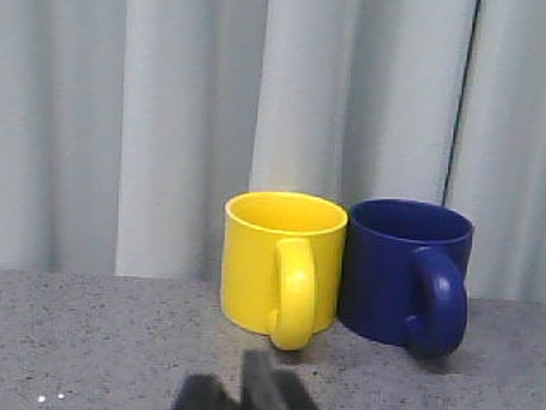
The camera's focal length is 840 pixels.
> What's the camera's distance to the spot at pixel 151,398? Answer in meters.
Roughly 0.507 meters.
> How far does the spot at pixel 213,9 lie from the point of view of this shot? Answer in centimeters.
Somewhere near 62.7 centimeters.
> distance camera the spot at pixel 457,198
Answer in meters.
That's 0.656 meters.
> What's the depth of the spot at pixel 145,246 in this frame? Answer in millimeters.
671 millimeters from the camera.
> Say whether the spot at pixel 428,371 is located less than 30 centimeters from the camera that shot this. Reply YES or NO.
NO.
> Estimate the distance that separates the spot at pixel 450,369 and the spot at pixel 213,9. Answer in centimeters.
About 30.9 centimeters, straight-line.
